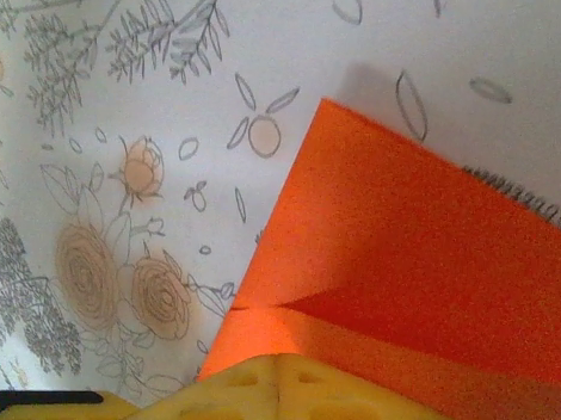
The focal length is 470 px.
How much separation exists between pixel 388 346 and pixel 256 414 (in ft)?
0.11

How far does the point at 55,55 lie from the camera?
0.496ft

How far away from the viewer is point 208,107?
0.12 m

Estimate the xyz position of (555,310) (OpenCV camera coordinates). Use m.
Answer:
(0.043, 0.016, 0.073)

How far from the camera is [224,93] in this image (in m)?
0.11

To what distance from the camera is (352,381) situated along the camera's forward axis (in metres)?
0.08

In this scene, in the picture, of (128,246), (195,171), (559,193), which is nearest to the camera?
(559,193)

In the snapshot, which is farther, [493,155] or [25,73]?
[25,73]

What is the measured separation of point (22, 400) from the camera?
0.453 feet

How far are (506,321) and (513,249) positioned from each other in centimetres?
1.2

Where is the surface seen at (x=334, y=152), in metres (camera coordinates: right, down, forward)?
(0.011, -0.011, 0.092)

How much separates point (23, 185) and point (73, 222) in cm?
3.6

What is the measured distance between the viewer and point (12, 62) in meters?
0.17

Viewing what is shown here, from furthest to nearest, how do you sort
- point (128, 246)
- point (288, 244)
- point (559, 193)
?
point (128, 246)
point (288, 244)
point (559, 193)

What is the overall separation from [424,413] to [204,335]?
0.08 m

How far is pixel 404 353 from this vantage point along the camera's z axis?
87 millimetres

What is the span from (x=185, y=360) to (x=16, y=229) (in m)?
0.10

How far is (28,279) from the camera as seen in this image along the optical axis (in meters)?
0.20

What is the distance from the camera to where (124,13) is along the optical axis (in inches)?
5.00

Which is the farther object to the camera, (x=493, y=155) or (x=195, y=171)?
(x=195, y=171)

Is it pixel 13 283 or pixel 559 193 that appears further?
pixel 13 283

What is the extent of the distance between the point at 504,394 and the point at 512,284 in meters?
0.02

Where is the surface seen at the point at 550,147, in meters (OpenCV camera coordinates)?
(0.043, -0.010, 0.074)
